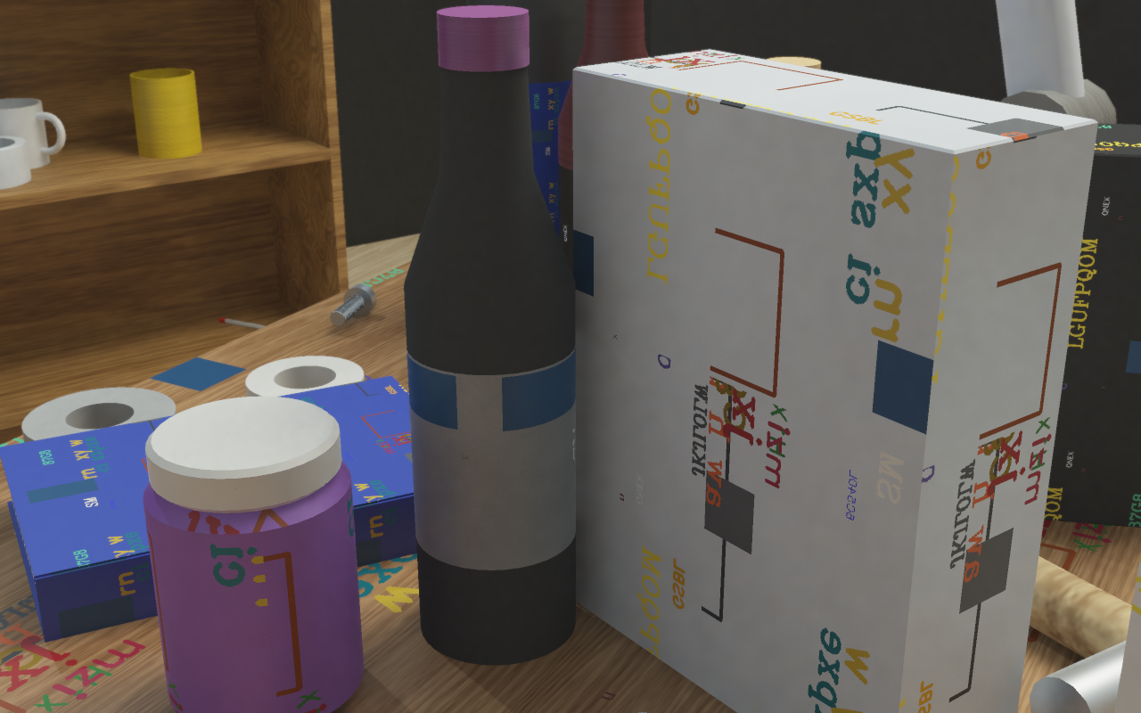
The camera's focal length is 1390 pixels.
foreground pick, the bolt at pixel (354,304) vs the jar at pixel (254,558) ... the jar
the box at pixel (818,376) depth (from camera) ... 0.411m
closer to camera (the spot at pixel (1093,102) vs the bottle at pixel (491,365)) ... the bottle at pixel (491,365)
viewer distance to the spot at pixel (982,29) ... 1.110m
the spot at pixel (388,524) camera depth ... 0.575m
